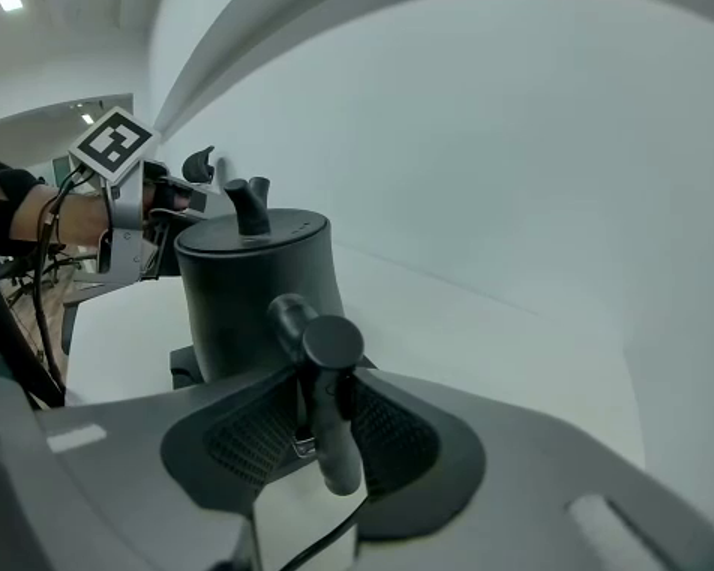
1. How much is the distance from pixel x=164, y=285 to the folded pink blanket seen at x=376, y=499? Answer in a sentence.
I can't see the folded pink blanket here.
2. distance from camera to pixel x=525, y=360? Tell me briefly.
About 29.9cm.
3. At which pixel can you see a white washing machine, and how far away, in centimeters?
I can't answer that: there isn't a white washing machine in the photo.
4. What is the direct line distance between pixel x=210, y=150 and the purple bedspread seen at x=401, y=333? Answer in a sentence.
No purple bedspread in view, so I can't say.
5. Relative to the camera, is pixel x=425, y=391 nearer than the dark rod-shaped handle seen at x=339, y=433? Reply YES or NO.
YES
6. What's the distance from my viewpoint to pixel x=312, y=188? Tell me briefly.
About 61.2cm.
